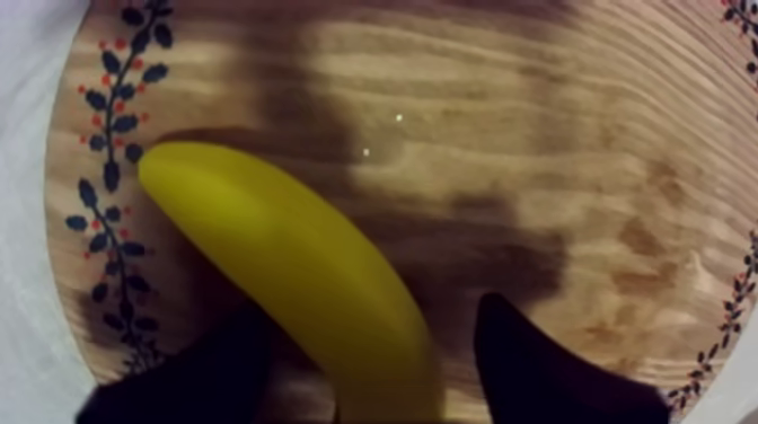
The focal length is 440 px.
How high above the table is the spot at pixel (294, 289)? 29 mm
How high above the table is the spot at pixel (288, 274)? 29 mm
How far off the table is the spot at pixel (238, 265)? 25 mm
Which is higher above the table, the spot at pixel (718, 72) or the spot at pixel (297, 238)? The spot at pixel (297, 238)
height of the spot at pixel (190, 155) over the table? 19 mm
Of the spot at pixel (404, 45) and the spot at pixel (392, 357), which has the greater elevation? The spot at pixel (392, 357)
